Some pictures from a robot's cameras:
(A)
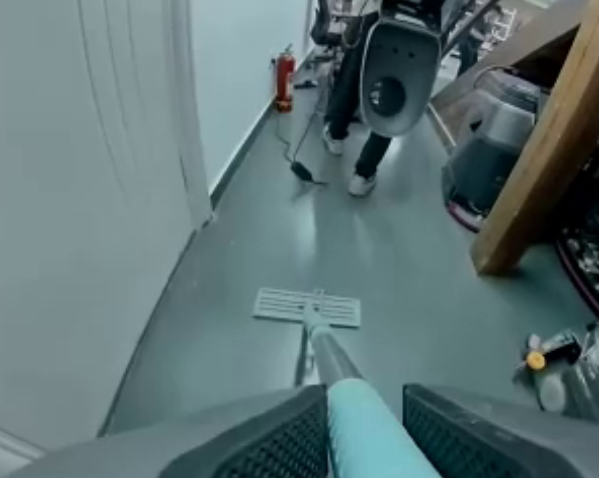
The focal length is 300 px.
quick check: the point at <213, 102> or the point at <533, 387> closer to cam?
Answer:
The point at <533, 387>
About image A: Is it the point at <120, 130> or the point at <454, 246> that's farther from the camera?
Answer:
The point at <454, 246>
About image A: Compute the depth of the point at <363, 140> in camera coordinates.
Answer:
2.343 m
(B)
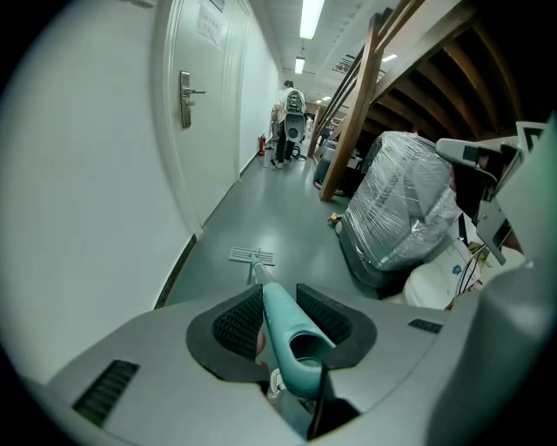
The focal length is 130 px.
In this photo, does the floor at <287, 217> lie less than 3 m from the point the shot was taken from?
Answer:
Yep
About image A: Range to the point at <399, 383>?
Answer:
0.974 m
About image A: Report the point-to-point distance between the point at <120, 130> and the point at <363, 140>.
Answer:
1.900 m
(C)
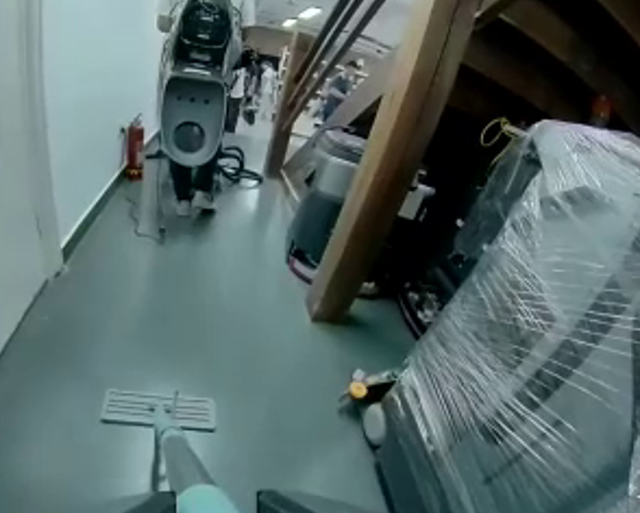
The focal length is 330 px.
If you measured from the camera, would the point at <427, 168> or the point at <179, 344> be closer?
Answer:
The point at <179, 344>
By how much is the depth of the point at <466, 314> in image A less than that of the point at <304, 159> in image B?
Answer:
2.369 m
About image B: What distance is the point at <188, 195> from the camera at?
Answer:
0.938 m
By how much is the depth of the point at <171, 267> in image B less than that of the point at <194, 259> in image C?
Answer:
1.039 m
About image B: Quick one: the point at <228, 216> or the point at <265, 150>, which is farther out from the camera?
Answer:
The point at <265, 150>
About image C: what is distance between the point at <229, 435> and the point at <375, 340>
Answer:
1.004 m
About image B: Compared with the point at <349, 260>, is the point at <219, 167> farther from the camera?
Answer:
Yep
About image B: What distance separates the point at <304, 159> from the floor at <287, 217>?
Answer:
2.653 m
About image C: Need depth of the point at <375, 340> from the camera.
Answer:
1.788 m
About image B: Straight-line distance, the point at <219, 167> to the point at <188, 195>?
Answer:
0.622 m
